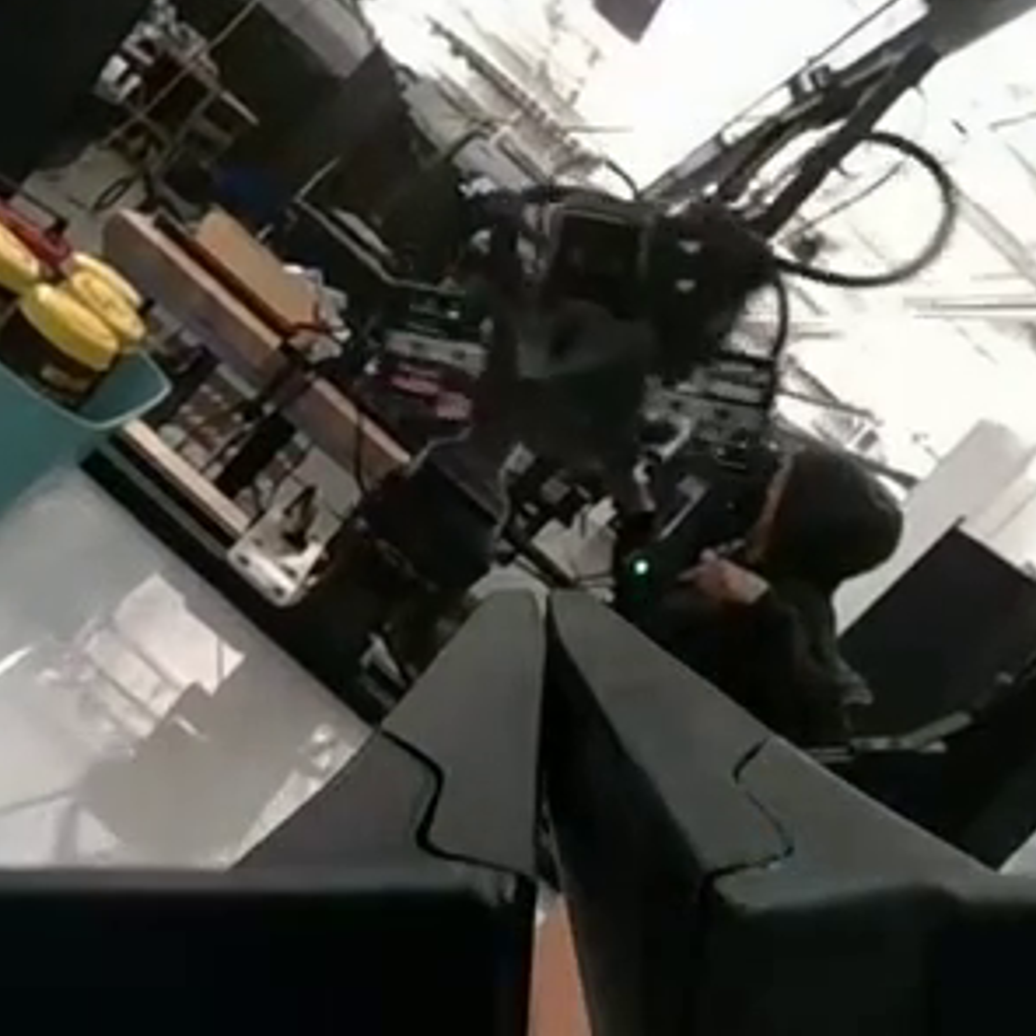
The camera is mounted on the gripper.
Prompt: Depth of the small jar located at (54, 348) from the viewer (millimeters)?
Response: roughly 522mm

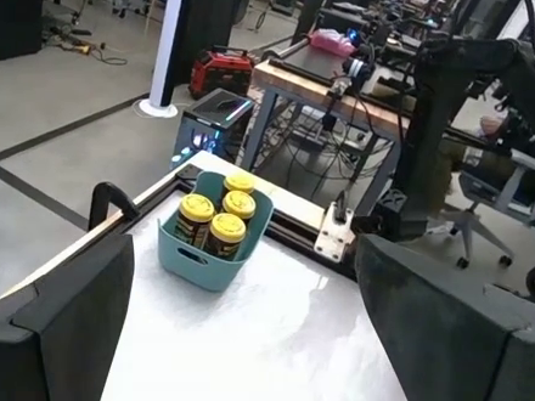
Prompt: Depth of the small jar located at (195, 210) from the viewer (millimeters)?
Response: roughly 554mm

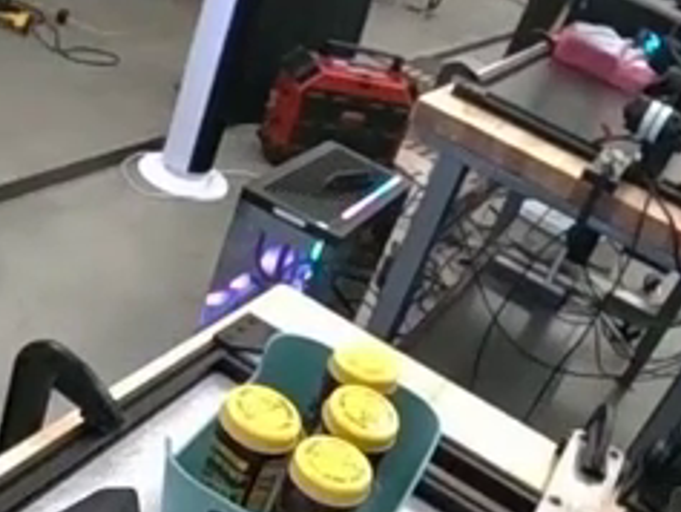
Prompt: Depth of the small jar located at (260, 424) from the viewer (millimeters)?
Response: roughly 556mm

